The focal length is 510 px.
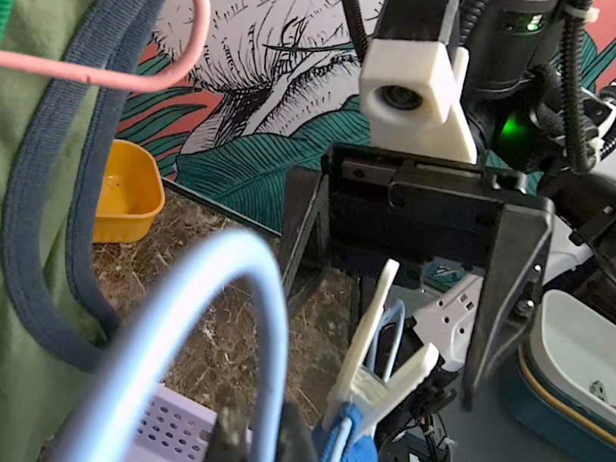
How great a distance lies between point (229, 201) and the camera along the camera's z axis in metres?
0.96

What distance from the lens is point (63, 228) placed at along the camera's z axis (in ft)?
0.79

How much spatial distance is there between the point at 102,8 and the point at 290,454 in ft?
0.51

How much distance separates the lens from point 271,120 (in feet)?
2.79

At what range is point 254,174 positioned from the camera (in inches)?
36.23

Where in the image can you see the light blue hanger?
[272,328]

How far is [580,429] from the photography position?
2.639 feet

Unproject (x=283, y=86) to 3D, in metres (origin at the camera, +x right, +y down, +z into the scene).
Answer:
(-0.043, -0.225, 0.813)

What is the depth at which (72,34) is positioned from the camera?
0.17 meters

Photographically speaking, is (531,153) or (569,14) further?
(531,153)

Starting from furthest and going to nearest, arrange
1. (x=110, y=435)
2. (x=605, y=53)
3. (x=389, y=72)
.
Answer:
(x=605, y=53)
(x=389, y=72)
(x=110, y=435)

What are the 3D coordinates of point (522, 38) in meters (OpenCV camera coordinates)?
(0.105, -0.091, 0.255)

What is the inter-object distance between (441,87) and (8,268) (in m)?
0.20

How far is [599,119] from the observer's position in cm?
38.6

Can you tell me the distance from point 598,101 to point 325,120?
19.40 inches

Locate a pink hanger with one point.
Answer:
(84, 72)

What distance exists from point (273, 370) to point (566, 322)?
0.91m

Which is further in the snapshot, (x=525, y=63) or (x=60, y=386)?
(x=60, y=386)

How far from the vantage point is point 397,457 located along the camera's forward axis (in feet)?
2.29
